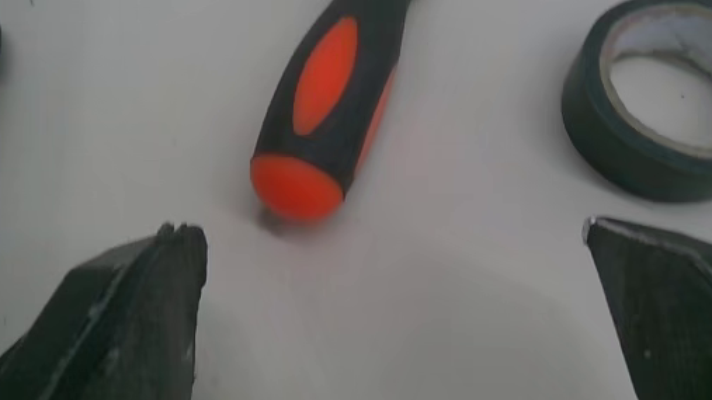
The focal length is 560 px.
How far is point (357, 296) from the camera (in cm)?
12.6
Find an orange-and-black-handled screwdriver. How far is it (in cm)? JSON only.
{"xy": [339, 75], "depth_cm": 13.2}
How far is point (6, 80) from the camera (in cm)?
15.9
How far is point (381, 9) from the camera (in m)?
0.143
